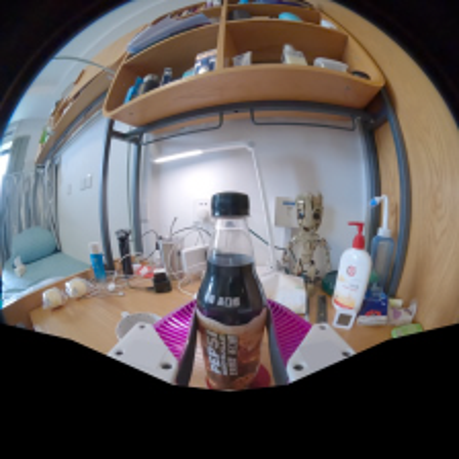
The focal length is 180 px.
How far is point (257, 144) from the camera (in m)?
0.540
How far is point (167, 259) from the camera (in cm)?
50.6
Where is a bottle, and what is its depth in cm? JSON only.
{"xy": [232, 304], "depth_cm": 10.3}
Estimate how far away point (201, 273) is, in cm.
54.4
